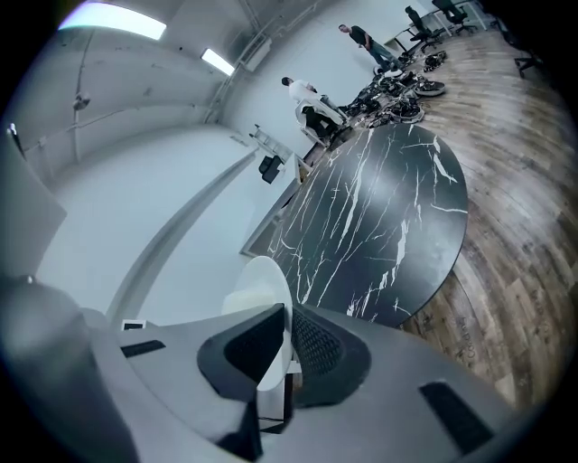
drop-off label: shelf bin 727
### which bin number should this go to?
bin 727

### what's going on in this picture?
a tilted fisheye view from a gripper shows a room with a dark table with white veins, a wood-look floor, and two people near a pile of dark items in the back.

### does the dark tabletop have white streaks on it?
yes, it has white marble-like veins running across it.

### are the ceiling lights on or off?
they're on

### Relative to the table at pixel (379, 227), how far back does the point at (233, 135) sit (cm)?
312.7 cm

